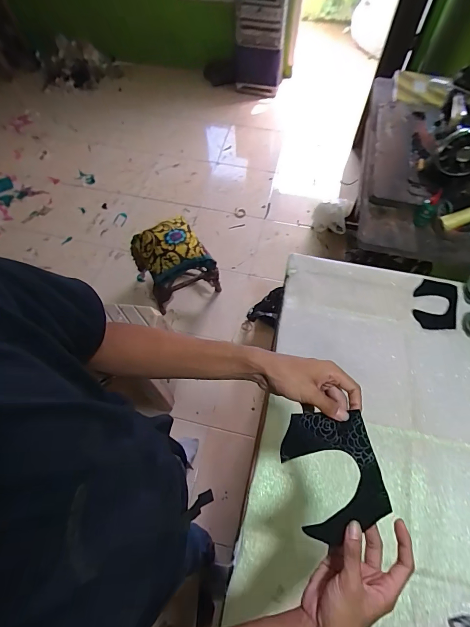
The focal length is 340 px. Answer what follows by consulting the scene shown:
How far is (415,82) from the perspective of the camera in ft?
4.415

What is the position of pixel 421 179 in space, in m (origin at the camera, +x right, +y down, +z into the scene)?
(0.613, -0.439, 1.116)

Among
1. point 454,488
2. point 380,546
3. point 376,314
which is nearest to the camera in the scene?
point 380,546

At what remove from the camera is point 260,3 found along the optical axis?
6.796 ft

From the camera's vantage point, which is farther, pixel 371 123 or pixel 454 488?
pixel 371 123

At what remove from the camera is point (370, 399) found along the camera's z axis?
2.700 feet

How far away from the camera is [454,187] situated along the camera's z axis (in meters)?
1.051

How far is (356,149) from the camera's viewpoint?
92.30 inches

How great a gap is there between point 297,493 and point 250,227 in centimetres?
158.3

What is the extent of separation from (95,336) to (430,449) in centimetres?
72.9

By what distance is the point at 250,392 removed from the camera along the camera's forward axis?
1558 mm

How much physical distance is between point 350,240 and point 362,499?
5.737ft

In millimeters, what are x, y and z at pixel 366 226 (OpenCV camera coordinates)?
(398, -263, 1027)

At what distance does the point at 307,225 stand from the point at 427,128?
86.5cm

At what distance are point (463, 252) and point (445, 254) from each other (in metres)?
0.044

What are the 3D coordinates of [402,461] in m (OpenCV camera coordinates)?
(0.362, 0.320, 0.736)

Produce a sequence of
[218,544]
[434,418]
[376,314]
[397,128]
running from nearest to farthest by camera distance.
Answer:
[434,418] < [376,314] < [397,128] < [218,544]

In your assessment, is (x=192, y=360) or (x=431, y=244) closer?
(x=192, y=360)

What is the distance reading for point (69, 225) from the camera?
191.6 cm

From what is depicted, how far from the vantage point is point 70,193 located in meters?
1.978

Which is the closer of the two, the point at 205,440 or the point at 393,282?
the point at 393,282

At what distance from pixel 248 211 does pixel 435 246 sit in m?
1.233

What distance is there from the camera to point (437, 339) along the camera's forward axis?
87.3 centimetres
